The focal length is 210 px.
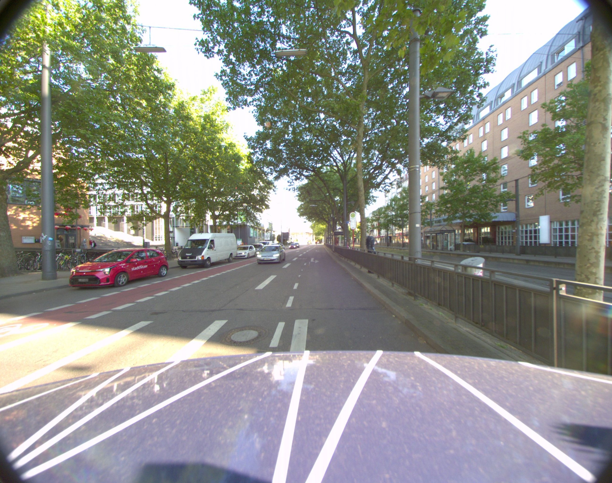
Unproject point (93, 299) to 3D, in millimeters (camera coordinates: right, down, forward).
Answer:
(-6967, 1818, 7016)

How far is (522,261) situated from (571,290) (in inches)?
343

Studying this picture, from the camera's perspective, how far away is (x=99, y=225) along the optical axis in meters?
62.3

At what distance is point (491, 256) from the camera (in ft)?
57.4

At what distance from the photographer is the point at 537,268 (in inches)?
493

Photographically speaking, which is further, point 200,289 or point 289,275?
point 289,275

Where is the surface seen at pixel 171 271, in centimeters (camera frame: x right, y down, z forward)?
(-886, 180, 1404)

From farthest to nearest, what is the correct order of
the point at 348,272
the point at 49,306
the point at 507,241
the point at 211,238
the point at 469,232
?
the point at 469,232
the point at 507,241
the point at 211,238
the point at 348,272
the point at 49,306

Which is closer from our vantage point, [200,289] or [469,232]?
[200,289]

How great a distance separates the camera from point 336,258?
18.7 metres

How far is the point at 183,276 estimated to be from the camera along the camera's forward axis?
11796 mm

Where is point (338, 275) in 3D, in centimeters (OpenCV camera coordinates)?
(150, 153, 1036)

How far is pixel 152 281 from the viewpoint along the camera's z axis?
10.3 m

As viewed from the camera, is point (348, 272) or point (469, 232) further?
point (469, 232)

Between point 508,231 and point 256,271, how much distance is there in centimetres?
4204

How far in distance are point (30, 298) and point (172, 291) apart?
15.2ft

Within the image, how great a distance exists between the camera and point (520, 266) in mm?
13495

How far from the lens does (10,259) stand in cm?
1058

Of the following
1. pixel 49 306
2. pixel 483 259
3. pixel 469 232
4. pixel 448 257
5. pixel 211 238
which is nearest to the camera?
pixel 49 306

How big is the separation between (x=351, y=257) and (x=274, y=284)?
5.92 m

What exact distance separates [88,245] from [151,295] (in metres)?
40.3

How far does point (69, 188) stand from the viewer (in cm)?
1251

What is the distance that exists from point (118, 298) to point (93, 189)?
1936 centimetres
